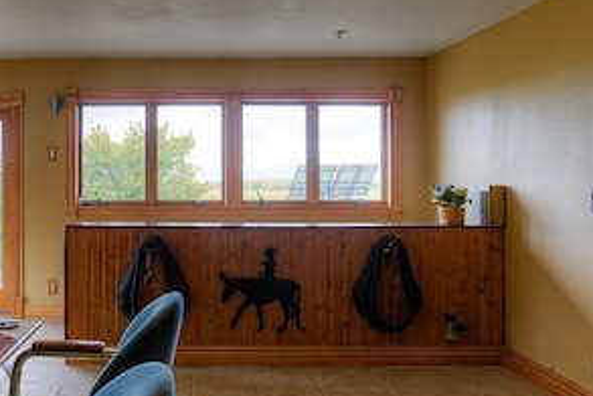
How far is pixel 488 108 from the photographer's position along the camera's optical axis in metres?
4.68

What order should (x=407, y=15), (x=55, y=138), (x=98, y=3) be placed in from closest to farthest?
(x=98, y=3) < (x=407, y=15) < (x=55, y=138)

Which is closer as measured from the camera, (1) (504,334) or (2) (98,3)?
(2) (98,3)

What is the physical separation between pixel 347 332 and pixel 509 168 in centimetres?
156

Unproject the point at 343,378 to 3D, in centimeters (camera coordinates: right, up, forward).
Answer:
(26, -115, 406)

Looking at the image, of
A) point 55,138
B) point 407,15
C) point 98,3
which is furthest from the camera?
point 55,138

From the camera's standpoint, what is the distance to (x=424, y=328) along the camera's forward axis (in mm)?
4463

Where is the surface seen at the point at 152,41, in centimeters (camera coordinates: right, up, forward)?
(-117, 127, 464)

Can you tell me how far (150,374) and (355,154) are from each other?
4.75m

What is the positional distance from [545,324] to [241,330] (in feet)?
6.15

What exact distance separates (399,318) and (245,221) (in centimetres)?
176

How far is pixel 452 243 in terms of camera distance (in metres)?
4.47

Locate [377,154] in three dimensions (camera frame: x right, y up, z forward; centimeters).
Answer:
(70, 42, 583)

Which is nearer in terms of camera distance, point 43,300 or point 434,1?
point 434,1

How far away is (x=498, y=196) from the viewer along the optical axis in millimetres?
4490

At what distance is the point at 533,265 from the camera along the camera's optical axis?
420cm

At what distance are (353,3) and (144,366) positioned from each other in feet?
10.3

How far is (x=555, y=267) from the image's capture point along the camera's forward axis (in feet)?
13.0

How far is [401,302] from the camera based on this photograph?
4.37m

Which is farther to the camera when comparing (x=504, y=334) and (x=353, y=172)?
(x=353, y=172)

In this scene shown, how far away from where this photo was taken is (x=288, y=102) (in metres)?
5.60

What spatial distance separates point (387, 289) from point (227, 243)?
1141 mm

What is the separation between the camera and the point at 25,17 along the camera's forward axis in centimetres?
374
